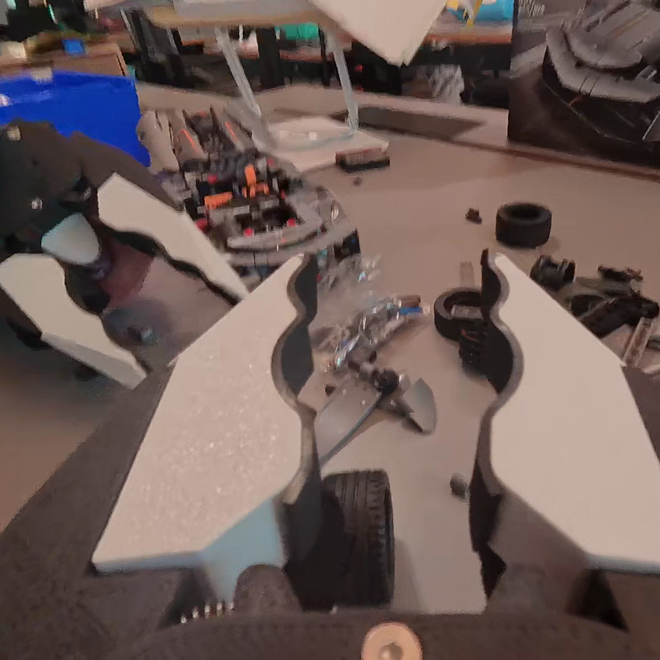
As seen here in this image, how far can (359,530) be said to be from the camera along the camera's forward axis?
0.543ft

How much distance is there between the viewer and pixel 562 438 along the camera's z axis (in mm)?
75

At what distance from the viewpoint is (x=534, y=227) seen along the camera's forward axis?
0.36 meters

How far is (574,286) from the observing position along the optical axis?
1.002 feet

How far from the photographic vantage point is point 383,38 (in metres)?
0.49

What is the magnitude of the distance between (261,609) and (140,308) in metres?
0.35

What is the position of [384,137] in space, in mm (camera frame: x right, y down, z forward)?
(80, -268, 681)

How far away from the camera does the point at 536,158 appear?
54.4cm

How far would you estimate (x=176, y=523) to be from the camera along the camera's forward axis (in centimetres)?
7.0

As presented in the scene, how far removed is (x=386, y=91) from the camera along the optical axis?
108.73 inches

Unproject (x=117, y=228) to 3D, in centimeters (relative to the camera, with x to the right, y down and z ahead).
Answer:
(-10.7, -5.4, 27.8)

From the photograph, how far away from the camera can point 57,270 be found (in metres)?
0.27

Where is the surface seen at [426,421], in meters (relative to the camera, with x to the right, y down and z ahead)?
(0.049, 0.044, 0.246)
